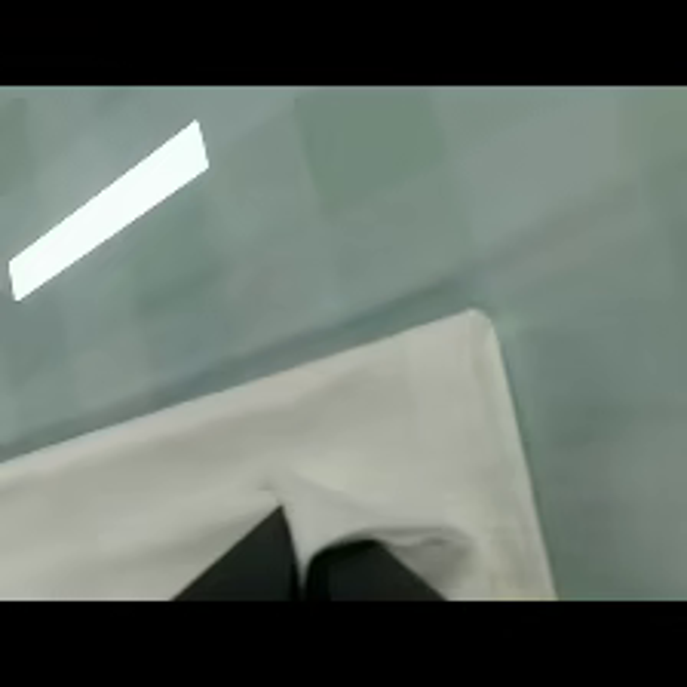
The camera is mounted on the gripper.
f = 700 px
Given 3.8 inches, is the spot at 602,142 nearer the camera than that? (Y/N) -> N.
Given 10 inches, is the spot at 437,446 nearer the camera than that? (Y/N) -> Y.
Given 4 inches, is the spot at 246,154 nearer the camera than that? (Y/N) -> N.
